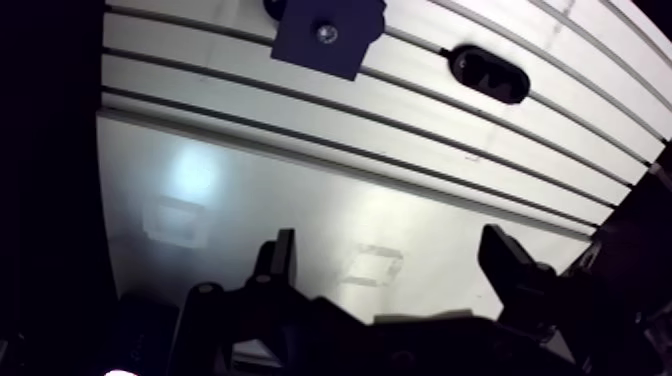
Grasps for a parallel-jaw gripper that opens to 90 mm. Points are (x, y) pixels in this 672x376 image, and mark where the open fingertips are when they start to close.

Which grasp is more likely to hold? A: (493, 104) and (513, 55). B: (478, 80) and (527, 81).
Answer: A

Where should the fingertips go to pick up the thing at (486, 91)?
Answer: [[482, 99], [503, 53]]

